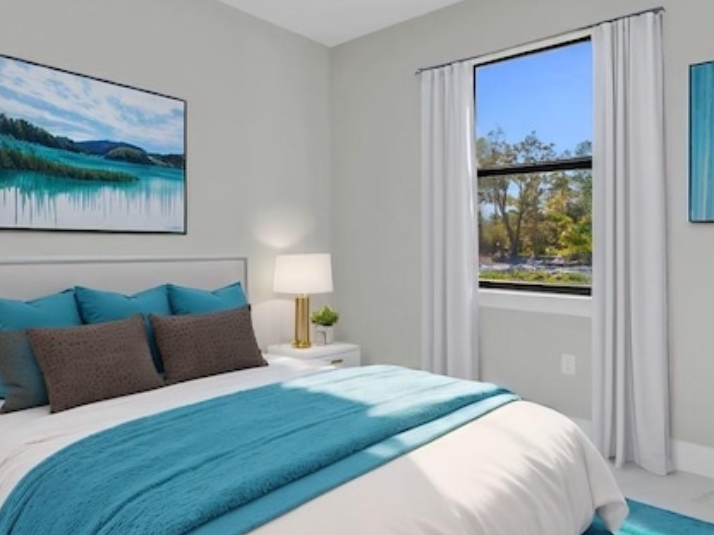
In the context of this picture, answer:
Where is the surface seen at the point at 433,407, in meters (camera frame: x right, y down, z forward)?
(0.27, 0.50, 2.08)

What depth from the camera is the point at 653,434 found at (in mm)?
2990

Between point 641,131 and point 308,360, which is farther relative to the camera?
point 308,360

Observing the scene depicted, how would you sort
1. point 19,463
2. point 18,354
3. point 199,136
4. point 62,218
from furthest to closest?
point 199,136 > point 62,218 > point 18,354 > point 19,463

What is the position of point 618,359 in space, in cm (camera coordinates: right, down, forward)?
(140, 49, 308)

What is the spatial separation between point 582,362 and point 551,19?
6.65 ft

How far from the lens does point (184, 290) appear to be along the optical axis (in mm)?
3166

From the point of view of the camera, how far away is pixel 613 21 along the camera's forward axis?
3055 mm

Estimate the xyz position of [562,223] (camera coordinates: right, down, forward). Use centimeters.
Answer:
(126, -27, 350)

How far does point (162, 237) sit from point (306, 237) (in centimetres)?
122

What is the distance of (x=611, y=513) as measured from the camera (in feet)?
7.29

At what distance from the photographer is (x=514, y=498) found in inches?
66.7

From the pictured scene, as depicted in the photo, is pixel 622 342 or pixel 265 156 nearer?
pixel 622 342

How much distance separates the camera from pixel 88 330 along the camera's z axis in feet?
8.16

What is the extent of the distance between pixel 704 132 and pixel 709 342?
1042 mm

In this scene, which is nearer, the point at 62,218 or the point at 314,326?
the point at 62,218

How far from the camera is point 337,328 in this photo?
457 centimetres

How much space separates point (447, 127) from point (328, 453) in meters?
2.67

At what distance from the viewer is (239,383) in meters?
2.67

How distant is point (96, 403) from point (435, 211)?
7.78ft

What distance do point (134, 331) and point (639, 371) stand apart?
255 centimetres

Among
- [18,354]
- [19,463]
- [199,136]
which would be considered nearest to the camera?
[19,463]

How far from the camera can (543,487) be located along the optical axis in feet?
6.03
